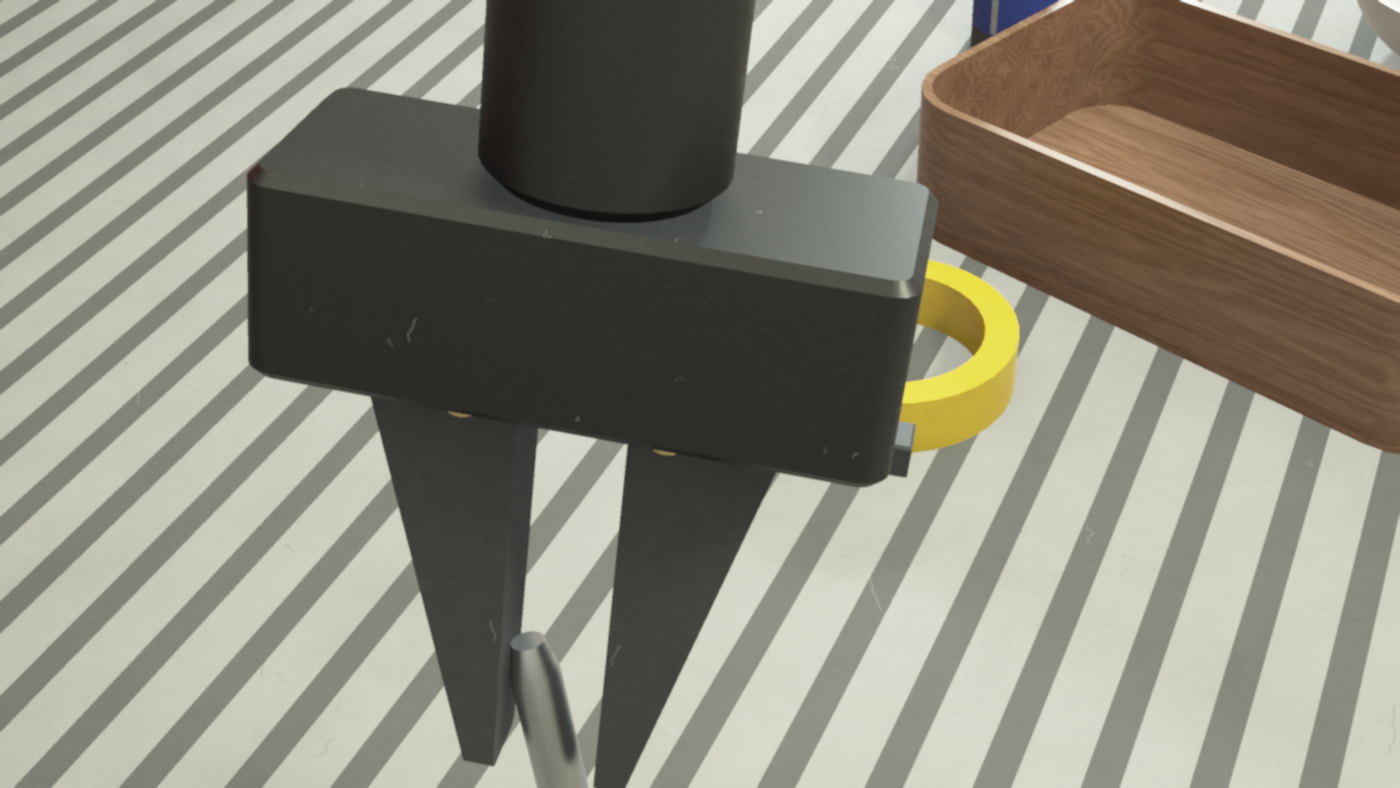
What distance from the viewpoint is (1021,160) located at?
0.788 m

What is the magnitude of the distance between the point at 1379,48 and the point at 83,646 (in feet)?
2.298

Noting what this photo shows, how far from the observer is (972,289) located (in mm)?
772

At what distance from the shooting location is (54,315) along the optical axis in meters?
0.815

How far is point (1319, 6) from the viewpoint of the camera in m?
1.024

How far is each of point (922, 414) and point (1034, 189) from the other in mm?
129

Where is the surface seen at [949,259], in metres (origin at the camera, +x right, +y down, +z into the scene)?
(0.109, -0.059, 0.834)

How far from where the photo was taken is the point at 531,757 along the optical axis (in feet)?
1.181

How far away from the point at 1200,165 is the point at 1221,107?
32mm

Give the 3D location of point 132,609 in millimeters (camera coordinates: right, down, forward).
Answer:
(-198, 75, 668)

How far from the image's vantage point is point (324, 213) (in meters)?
0.293

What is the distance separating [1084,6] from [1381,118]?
14.6cm

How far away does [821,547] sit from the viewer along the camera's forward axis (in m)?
0.685

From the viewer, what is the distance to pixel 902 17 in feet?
3.362

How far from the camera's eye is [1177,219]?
2.435 ft

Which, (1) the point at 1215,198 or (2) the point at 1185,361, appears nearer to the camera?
(2) the point at 1185,361

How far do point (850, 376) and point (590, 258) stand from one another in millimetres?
43

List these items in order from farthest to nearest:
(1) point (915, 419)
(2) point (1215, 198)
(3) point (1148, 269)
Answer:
1. (2) point (1215, 198)
2. (3) point (1148, 269)
3. (1) point (915, 419)

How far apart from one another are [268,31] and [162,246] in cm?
21.4

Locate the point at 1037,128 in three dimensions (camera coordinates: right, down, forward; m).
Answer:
(0.161, -0.127, 0.914)

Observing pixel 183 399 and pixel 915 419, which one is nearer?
pixel 915 419

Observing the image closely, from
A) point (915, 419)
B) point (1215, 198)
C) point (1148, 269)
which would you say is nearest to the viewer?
point (915, 419)

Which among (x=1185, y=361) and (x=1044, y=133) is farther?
(x=1044, y=133)
